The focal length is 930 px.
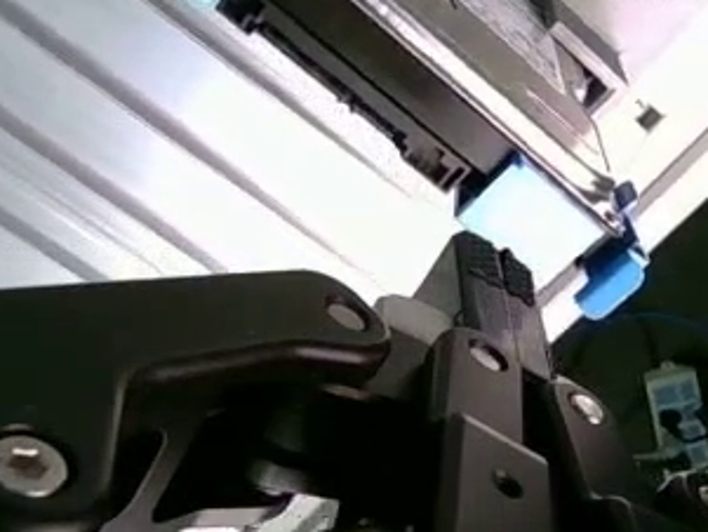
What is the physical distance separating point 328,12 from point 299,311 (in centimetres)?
9.9

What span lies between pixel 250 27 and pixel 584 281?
0.304 ft

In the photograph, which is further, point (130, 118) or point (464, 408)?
point (130, 118)

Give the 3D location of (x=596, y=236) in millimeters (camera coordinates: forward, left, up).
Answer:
(204, -54, 6)

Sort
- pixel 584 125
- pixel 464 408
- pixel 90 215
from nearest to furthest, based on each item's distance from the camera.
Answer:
1. pixel 464 408
2. pixel 584 125
3. pixel 90 215

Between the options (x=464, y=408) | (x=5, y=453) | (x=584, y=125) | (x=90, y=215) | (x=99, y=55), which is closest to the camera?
(x=5, y=453)

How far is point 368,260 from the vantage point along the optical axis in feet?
1.290

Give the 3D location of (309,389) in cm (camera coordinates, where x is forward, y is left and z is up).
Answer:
(10.8, 0.5, -1.5)

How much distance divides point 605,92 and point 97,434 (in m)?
0.258

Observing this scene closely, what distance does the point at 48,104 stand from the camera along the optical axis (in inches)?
14.88

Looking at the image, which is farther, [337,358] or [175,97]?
[175,97]

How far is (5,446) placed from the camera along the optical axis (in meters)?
0.073

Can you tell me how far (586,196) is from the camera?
20.5 centimetres

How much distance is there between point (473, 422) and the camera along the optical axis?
9.9 cm

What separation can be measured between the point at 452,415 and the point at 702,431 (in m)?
1.387

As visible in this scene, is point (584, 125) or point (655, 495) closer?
point (655, 495)

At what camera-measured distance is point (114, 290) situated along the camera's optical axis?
98 mm

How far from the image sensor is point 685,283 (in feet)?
4.221

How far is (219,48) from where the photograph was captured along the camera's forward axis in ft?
1.180

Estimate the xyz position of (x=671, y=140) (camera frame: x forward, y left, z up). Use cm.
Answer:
(35.5, -12.2, 4.8)

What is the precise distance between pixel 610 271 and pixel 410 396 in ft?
0.335

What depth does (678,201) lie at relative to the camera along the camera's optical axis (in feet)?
1.196

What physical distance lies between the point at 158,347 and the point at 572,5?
271 millimetres
